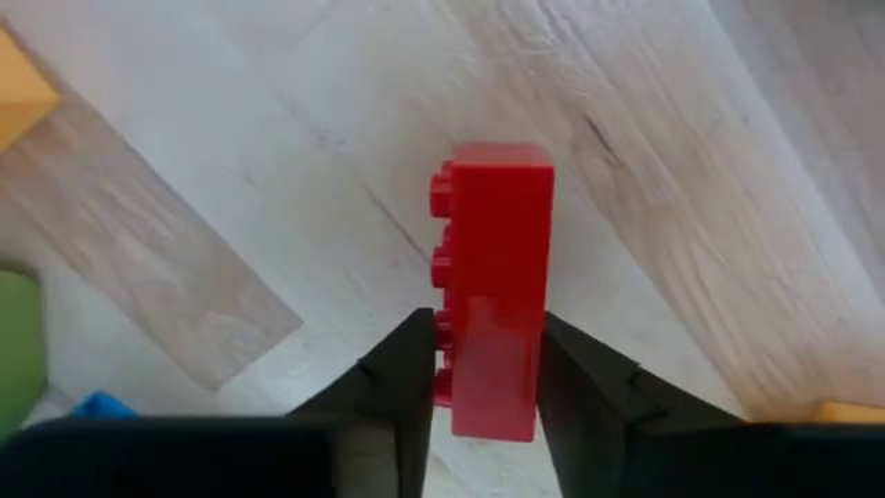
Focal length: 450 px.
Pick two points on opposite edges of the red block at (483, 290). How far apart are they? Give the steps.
Real span ≈ 2.3 cm
Edges: (436, 287), (544, 294)
Apparent span = √((544 - 436)² + (294 - 287)²) = 108 px
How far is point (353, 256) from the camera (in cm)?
12.6
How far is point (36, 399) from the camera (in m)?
0.153
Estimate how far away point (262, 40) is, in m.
0.107
